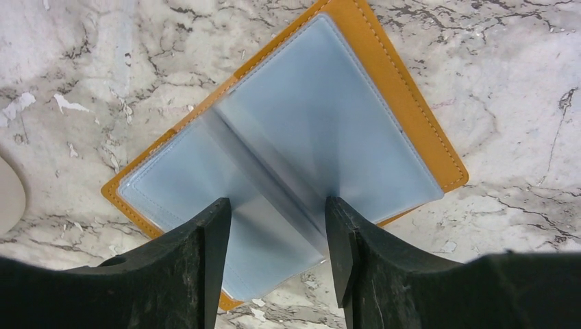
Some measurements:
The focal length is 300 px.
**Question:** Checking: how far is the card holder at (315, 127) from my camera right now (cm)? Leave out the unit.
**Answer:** 13.6

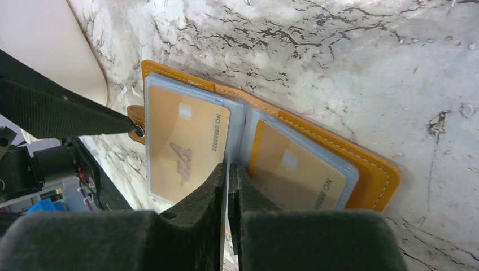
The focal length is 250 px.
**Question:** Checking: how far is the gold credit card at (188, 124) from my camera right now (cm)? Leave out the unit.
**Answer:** 14.9

